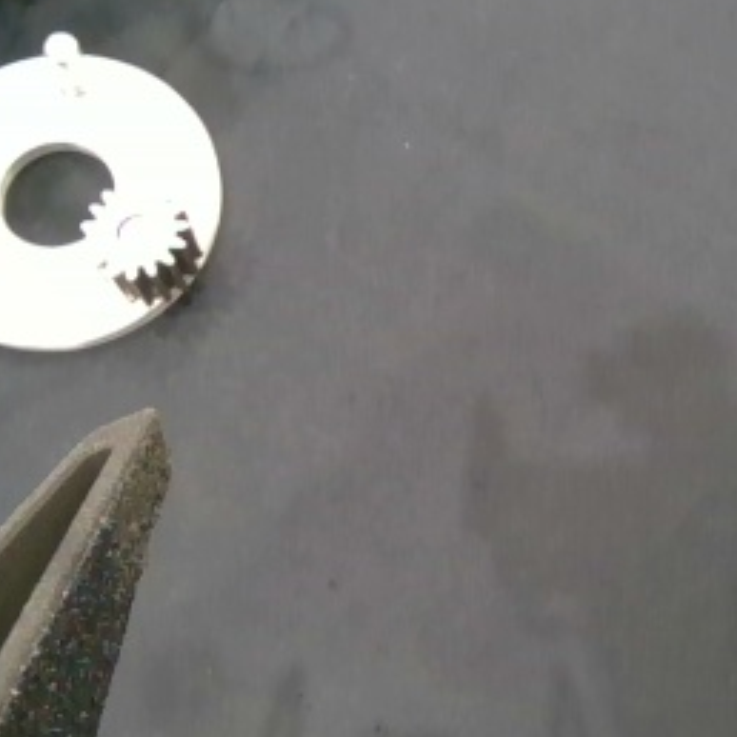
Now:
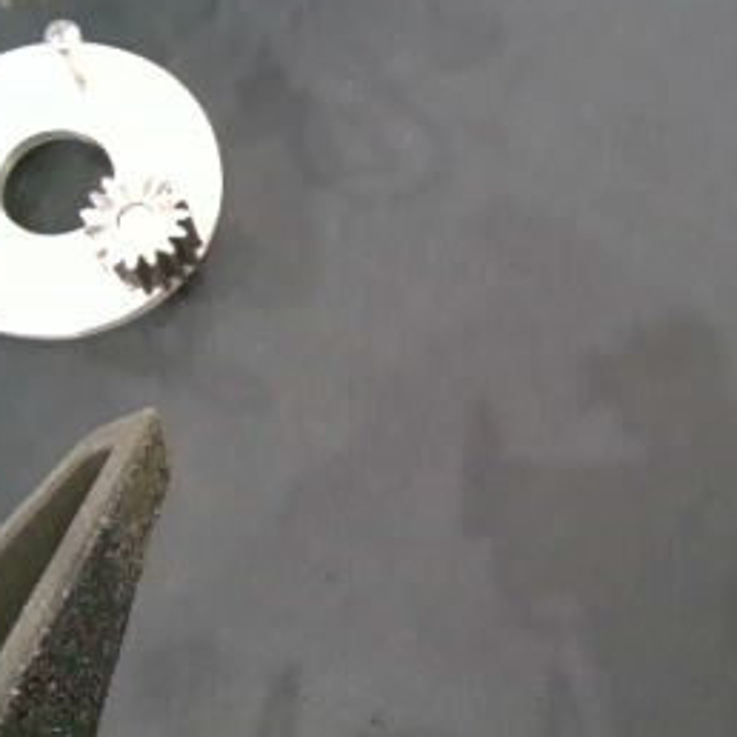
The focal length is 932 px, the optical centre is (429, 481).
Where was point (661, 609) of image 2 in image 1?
[663, 613]
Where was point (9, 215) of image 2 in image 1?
[10, 227]
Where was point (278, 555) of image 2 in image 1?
[280, 563]
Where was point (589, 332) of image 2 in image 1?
[589, 337]
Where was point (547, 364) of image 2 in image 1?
[546, 369]
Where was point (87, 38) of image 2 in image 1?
[85, 50]
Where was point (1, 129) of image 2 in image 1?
[1, 142]
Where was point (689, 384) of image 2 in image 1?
[689, 388]
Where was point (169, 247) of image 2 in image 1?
[169, 258]
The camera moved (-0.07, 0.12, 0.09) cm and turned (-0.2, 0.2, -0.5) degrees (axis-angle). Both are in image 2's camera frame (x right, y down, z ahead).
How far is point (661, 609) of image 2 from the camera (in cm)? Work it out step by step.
In image 1: (663, 613)
Lens distortion: small
Without the rotation = (663, 613) rotated by (0.2, -0.2, 0.5) degrees = (658, 612)
Disparity in x = 658 - 661 = -3 px, too small to triangulate
Estimated depth ≈ 36.8 cm
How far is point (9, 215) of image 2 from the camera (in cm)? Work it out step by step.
In image 1: (10, 227)
Lens distortion: small
Without the rotation = (10, 227) rotated by (0.2, -0.2, 0.5) degrees = (8, 219)
Disparity in y = 219 - 215 = 4 px, too small to triangulate
Estimated depth ≈ 39.7 cm
